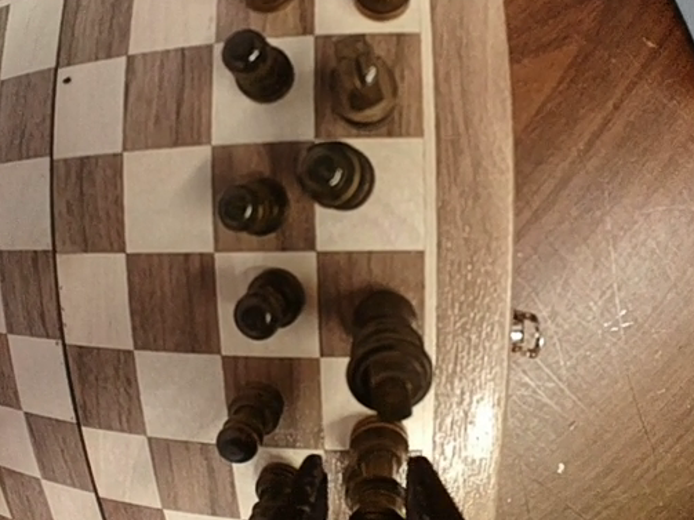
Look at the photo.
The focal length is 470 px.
(1) Quick check: fingertips to the dark pawn at (x=262, y=71), along the approach axis, how far?
Solution: 4.8 centimeters
(2) Quick check: fingertips to the dark brown chessman at (x=257, y=407), along the approach axis, how far?
Solution: 2.7 centimeters
(3) Quick check: fingertips to the board at (x=116, y=108), along the approach axis, how far?
Solution: 6.7 centimeters
(4) Relative to the hand, does the dark brown chessman at (x=257, y=407) fall on the left or right?
Solution: left
(5) To point the jaws dead-on at the dark pawn at (x=262, y=71), how much should they move horizontally and vertically in the tool frame?
Solution: left 2.5 centimeters, up 7.9 centimeters
(6) If you want to line up with the board at (x=116, y=108), is it a left or a right move?
Solution: left
(7) Which way, up or down in the wrist camera picture, should the jaws move so they point straight at the board at (x=116, y=108)?
Solution: up
